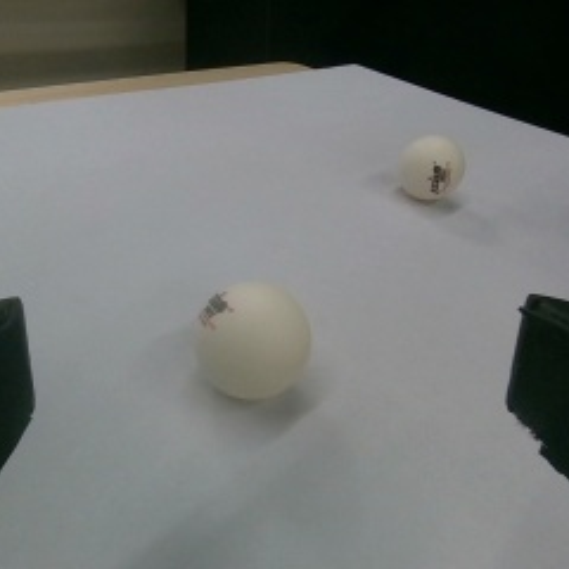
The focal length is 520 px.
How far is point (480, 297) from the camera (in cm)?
25.0
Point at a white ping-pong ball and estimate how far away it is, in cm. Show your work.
Position in the image: (254, 337)
Edge pixels: (253, 283), (253, 399)
Size in pixels = 399 - 283 = 116 px
Physical size ≈ 3.8 cm
Distance = focal length × physical size / size in pixels = 520 × 3.8 / 116 = 17.0 cm
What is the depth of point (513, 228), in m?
0.313
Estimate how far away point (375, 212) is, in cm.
31.1
